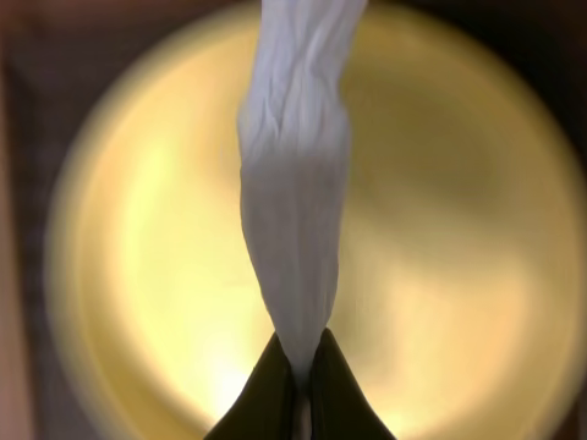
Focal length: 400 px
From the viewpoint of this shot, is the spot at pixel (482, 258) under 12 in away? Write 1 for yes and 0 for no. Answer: 1
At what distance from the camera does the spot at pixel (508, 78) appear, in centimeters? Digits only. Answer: 15.1
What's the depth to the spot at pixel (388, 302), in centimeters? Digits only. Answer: 15.6
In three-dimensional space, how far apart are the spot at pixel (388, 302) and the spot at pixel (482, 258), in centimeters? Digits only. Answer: 3.9
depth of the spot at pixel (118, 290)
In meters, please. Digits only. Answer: 0.164
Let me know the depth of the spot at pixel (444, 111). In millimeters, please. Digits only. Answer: 144
